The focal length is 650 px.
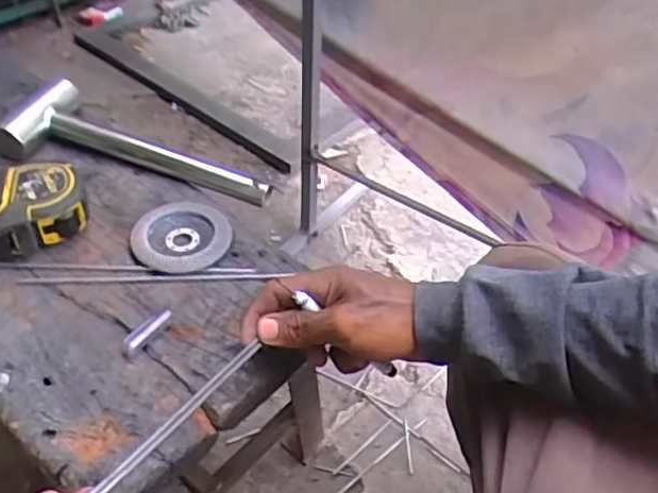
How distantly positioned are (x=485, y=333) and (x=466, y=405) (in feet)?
0.252

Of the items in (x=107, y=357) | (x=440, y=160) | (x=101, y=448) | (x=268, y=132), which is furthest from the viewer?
(x=268, y=132)

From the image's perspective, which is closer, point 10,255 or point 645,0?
point 10,255

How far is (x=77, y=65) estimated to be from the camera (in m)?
1.368

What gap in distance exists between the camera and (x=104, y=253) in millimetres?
553

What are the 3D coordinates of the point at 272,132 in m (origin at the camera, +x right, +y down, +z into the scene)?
(-0.111, -0.226, 1.289)

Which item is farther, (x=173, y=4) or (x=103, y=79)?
(x=173, y=4)

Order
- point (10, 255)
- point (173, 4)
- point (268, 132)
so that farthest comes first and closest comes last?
point (173, 4) → point (268, 132) → point (10, 255)

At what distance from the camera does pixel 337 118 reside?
4.439 feet

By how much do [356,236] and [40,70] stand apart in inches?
28.94

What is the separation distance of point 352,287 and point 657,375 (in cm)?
19.2

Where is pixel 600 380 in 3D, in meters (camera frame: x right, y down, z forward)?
(0.162, 0.080, 0.380)

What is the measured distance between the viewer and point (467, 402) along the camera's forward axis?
1.480 feet

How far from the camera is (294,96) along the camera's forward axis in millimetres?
1369

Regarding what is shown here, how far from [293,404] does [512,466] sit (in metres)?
0.361

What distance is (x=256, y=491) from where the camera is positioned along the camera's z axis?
2.718 feet

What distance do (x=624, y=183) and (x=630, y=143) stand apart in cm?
5.2

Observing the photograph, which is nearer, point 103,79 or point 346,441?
point 346,441

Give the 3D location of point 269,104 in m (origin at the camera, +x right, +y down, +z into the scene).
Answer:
(-0.125, -0.299, 1.372)

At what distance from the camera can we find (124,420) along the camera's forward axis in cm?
44.8

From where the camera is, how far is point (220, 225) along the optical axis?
22.46 inches

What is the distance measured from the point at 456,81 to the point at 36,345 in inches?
28.29

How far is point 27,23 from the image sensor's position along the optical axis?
148.0 cm
